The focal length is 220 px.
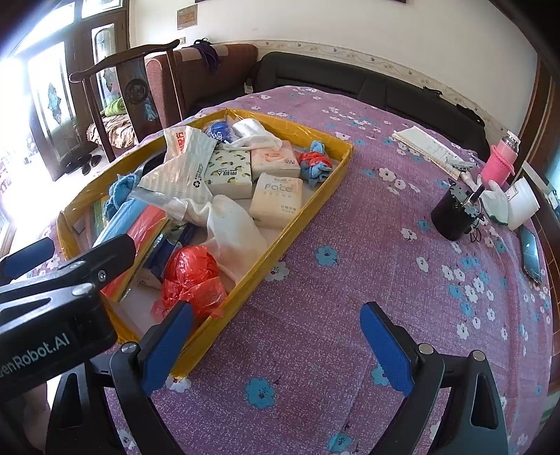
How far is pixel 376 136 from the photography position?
0.386 metres

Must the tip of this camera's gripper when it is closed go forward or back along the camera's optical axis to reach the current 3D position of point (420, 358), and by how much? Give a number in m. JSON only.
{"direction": "back", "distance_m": 0.070}

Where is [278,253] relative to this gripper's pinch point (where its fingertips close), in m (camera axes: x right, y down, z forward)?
(0.001, -0.028, 0.031)

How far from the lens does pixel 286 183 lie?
21.7 centimetres

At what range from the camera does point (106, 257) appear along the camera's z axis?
75 mm

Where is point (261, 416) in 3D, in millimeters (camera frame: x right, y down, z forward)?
(-10, 116, 108)

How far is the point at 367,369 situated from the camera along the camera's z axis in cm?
13.1

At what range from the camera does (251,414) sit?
0.356 ft

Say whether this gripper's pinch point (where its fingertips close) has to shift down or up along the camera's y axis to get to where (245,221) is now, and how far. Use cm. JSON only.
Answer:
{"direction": "up", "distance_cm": 5.4}

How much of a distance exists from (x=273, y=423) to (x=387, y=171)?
0.342m

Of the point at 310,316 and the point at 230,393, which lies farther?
the point at 310,316

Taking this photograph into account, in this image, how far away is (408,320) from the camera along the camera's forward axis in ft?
0.509

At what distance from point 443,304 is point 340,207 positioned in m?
0.160

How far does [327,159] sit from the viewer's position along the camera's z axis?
0.240 metres

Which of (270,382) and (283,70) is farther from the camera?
(283,70)

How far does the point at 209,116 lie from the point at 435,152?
50.6 cm

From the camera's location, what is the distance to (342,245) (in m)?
0.202

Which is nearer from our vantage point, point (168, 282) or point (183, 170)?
point (168, 282)

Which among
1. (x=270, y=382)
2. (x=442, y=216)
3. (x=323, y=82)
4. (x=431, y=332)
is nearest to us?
(x=270, y=382)

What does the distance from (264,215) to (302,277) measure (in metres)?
0.064

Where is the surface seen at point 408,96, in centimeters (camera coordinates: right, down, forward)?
(87.6, -96.6, 97.9)

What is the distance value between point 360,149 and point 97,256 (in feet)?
1.191

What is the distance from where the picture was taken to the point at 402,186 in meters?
0.273

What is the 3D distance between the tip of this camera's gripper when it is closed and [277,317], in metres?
0.033

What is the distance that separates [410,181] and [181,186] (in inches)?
12.63

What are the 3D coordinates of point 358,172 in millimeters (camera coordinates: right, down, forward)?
(117, -99, 281)

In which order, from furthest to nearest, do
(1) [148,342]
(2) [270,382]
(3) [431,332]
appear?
(3) [431,332] > (2) [270,382] > (1) [148,342]
